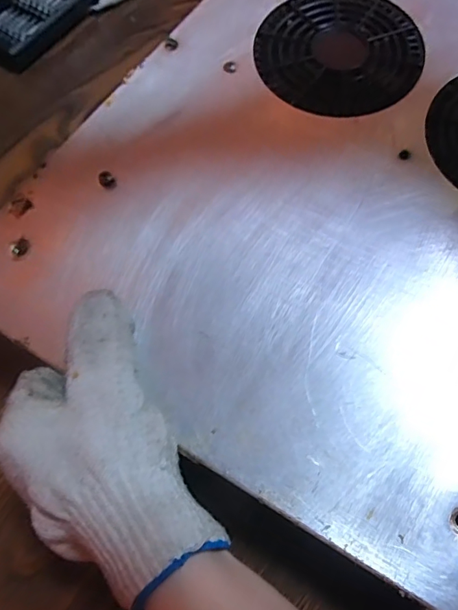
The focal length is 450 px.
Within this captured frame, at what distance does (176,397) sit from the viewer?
0.239 m

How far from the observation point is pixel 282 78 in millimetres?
320

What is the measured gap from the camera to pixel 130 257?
283 millimetres

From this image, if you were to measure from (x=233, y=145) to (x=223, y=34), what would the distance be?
0.093 metres

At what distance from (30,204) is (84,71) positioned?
0.206 m

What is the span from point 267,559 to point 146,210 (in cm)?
21.7

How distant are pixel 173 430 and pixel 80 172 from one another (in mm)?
169

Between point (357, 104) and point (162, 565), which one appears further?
point (357, 104)

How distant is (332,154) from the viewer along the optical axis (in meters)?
0.290

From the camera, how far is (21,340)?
26.8 cm

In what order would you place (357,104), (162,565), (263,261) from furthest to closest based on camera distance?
(357,104) → (263,261) → (162,565)

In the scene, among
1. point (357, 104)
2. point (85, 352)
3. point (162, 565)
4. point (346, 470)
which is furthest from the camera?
point (357, 104)

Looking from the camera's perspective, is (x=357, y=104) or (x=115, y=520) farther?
(x=357, y=104)

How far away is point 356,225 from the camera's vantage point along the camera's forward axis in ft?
0.867

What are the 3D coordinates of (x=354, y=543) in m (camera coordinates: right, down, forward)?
(0.059, 0.114, 0.191)

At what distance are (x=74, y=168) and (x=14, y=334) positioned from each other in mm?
108

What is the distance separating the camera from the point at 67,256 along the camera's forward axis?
0.290 meters

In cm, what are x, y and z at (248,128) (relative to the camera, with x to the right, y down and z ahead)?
(1.7, -10.5, 30.6)

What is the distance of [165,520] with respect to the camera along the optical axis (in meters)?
0.192

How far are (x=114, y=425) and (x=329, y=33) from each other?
0.291 metres

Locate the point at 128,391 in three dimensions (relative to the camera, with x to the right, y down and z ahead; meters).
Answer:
(-0.044, 0.044, 0.225)

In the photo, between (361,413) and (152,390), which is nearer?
(361,413)

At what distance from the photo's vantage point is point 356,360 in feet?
0.754
